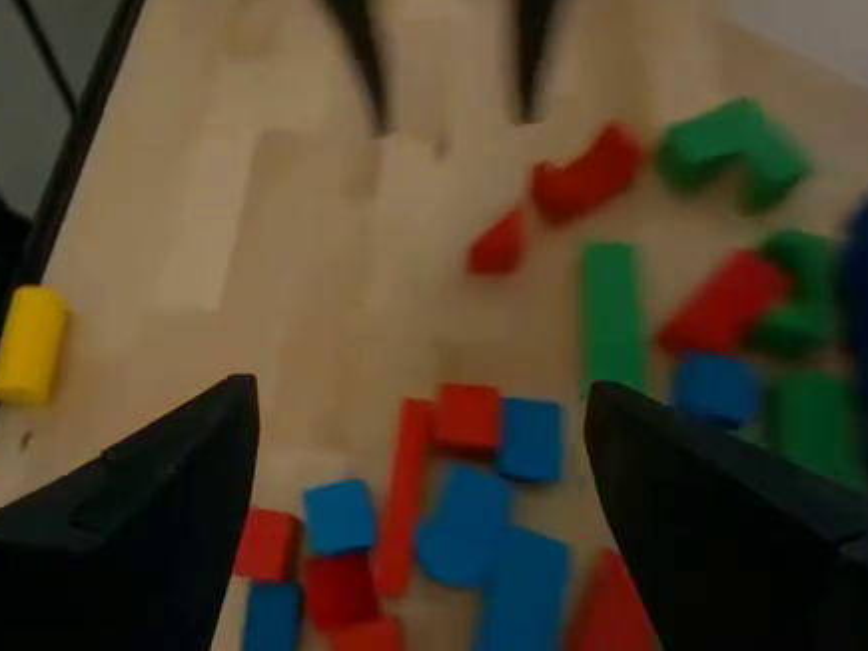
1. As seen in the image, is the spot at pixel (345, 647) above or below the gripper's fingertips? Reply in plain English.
The spot at pixel (345, 647) appears below the gripper's fingertips in the image.
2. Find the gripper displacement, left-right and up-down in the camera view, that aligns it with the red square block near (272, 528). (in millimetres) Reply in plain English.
Slide 51 mm to the left and 149 mm down.
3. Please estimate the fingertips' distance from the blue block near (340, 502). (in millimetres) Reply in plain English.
Distance is 208 mm.
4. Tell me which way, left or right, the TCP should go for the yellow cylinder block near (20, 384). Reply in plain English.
Confirmed: left.
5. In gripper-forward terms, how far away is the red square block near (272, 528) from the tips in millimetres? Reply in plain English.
Roughly 145 mm.
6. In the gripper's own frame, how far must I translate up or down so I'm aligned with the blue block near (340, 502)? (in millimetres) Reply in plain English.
The gripper's vertical error to the blue block near (340, 502), expressed in its own frame, is 140 mm down.
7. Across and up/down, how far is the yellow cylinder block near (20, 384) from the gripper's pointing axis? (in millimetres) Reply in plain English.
To line the gripper up with the yellow cylinder block near (20, 384) in its own frame, it should move 193 mm to the left and 111 mm down.
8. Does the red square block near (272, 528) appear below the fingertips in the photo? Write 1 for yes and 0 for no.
1.
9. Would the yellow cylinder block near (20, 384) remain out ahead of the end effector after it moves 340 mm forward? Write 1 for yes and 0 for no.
0
